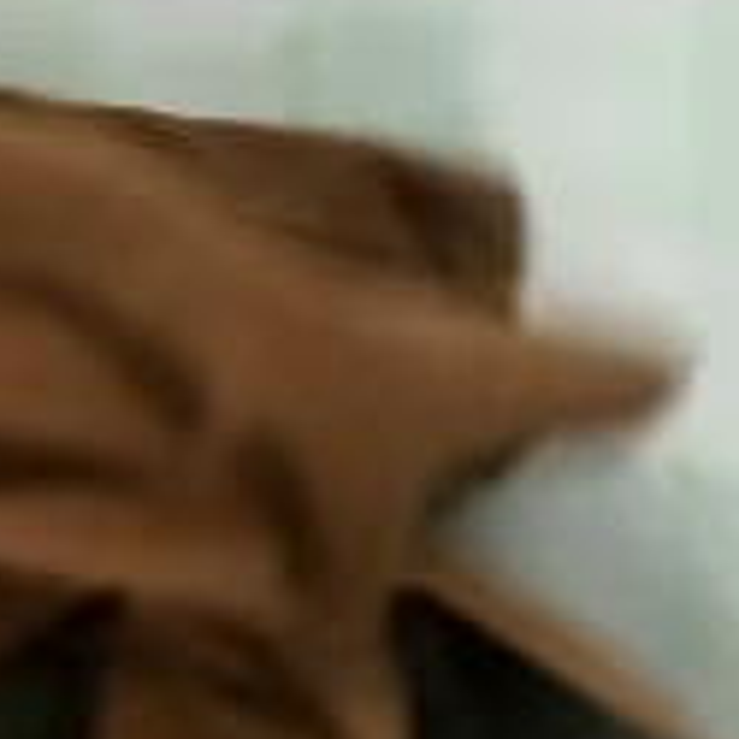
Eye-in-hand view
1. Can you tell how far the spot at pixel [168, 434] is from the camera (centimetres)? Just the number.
25.9
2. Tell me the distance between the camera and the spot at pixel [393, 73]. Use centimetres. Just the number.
28.2
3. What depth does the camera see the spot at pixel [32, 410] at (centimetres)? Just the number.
25.9
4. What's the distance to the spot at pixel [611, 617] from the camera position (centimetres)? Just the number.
28.8
